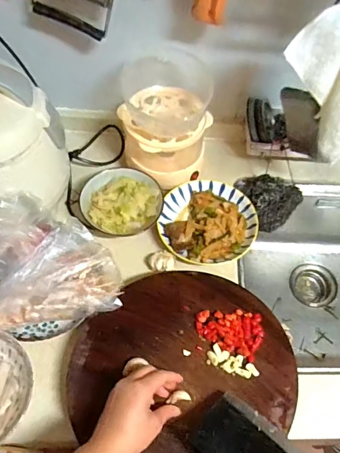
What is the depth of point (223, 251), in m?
0.675
